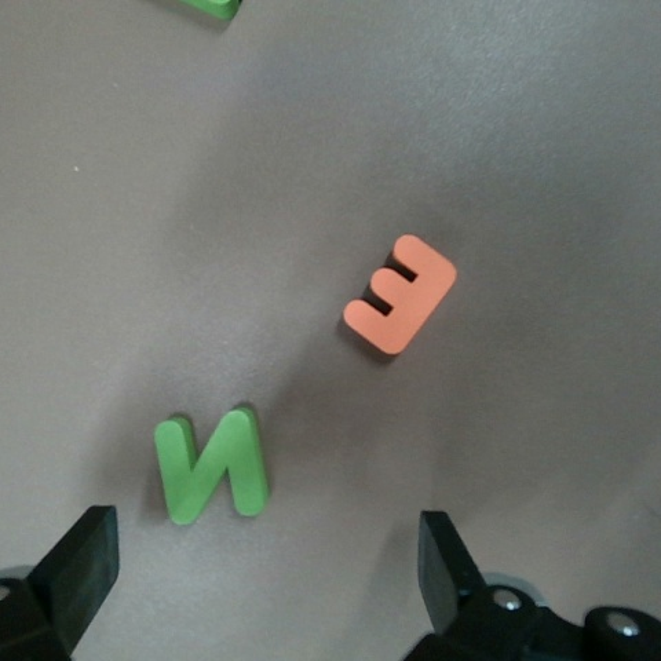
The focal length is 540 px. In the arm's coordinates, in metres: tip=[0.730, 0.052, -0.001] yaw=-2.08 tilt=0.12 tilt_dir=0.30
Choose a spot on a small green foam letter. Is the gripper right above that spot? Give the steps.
Small green foam letter: pixel (192, 481)
Spot straight below the gripper: (268, 537)
Gap right in the picture: about -0.022 m
Gap up in the picture: about 0.020 m
Picture right, in the arm's axes = (cos(yaw), sin(yaw)) = (cos(-2.08), sin(-2.08)) = (-0.487, -0.873)
Picture up, in the arm's axes = (-sin(yaw), cos(yaw)) = (0.873, -0.487)
Move = gap right * picture right + gap up * picture up = -0.022 * (-0.487, -0.873) + 0.020 * (0.873, -0.487) = (0.028, 0.009) m
Target = tip + move = (0.730, 0.052) + (0.028, 0.009) = (0.758, 0.061) m
Length of the move = sqrt(0.028^2 + 0.009^2) = 0.029 m
Lined up (within 0.02 m)? 0.029 >= 0.02, so no
